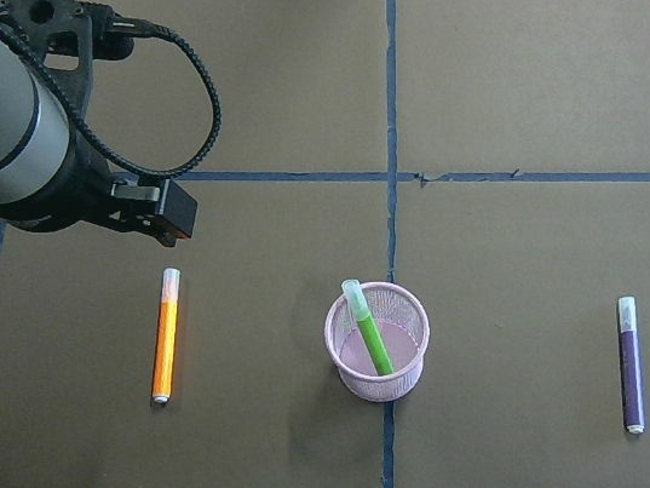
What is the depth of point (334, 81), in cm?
93.8
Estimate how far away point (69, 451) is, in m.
0.792
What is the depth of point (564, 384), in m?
0.820
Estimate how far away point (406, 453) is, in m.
0.795
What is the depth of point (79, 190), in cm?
49.6
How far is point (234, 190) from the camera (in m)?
0.892
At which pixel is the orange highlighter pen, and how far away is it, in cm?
(162, 383), 80.9 cm
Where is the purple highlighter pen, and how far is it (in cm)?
(627, 313), 84.0 cm
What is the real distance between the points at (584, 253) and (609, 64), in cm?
23.3
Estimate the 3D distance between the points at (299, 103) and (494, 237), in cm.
26.3
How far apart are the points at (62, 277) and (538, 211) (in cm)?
49.1
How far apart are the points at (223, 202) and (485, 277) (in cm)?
28.6
